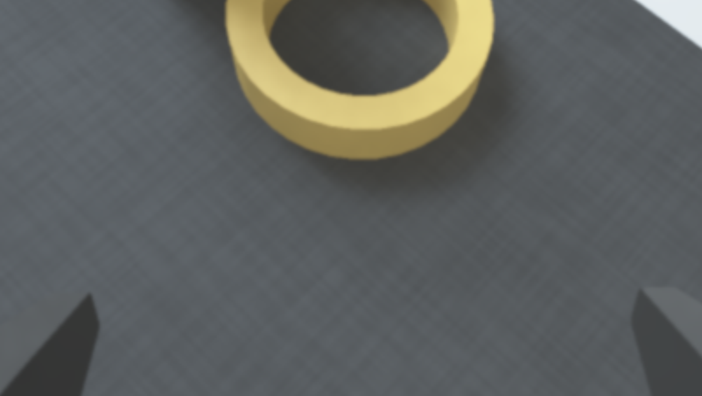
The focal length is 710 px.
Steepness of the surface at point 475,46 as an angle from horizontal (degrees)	0
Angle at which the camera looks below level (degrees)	67
